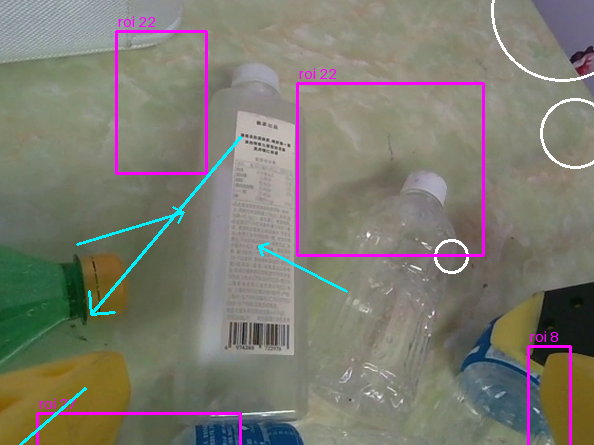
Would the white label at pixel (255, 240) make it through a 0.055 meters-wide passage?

Yes.

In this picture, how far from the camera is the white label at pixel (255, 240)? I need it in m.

0.197

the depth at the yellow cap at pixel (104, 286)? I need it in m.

0.185

